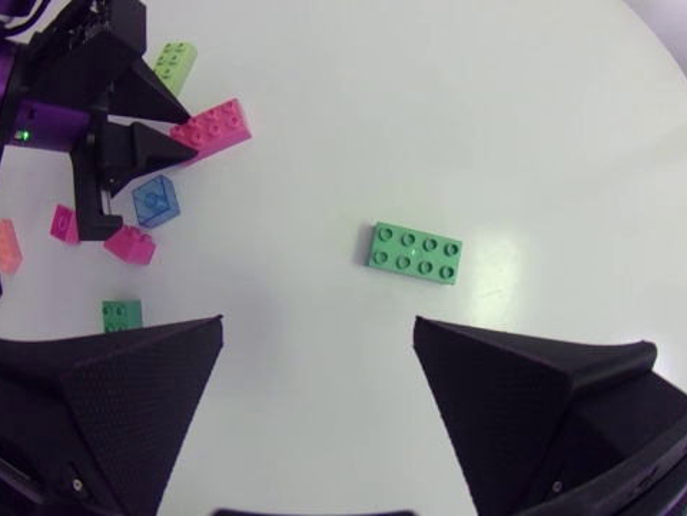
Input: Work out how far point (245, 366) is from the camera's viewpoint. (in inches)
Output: 9.2
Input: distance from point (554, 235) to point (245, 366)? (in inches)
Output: 10.8
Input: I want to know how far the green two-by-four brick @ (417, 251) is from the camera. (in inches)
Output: 8.6
